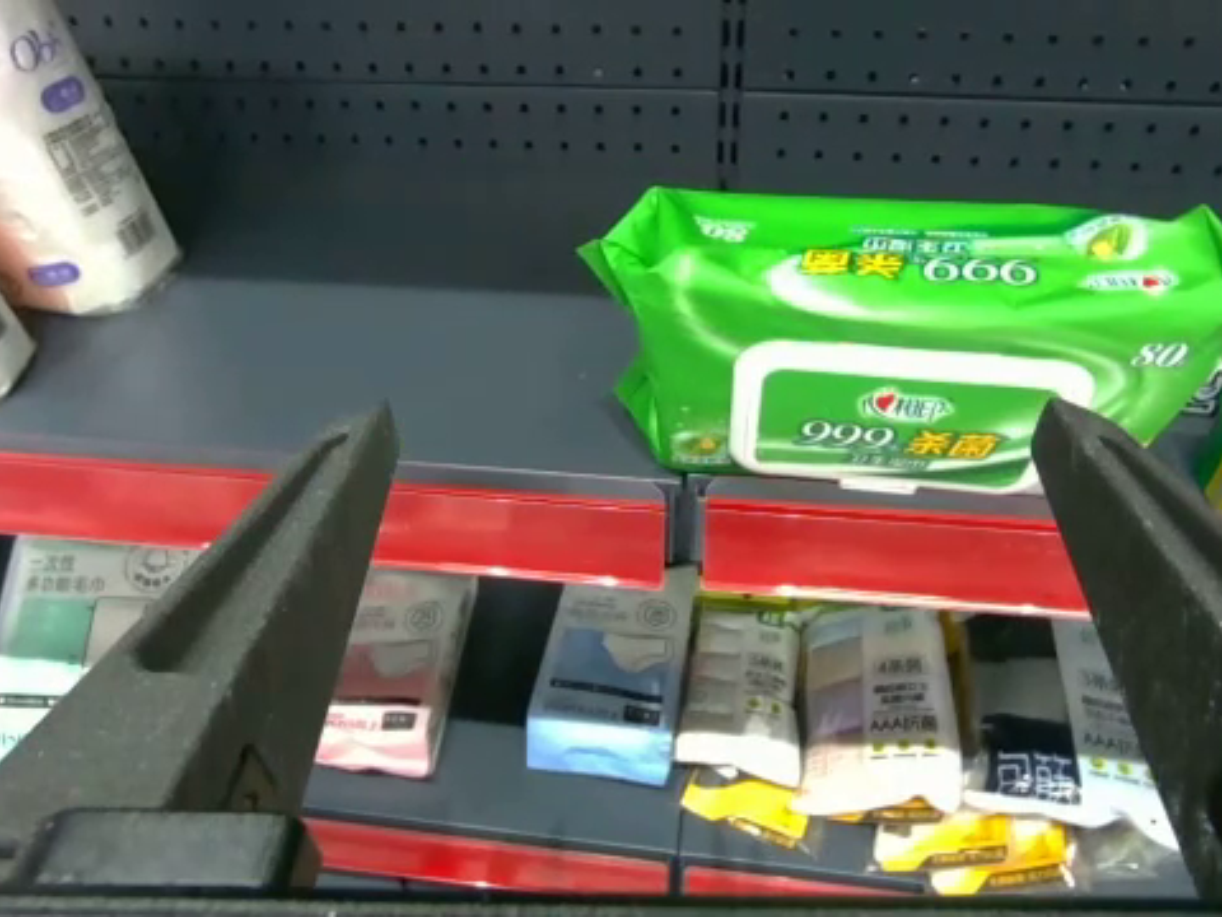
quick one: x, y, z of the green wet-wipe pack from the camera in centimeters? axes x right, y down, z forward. (6.9, -3.9, 26.0)
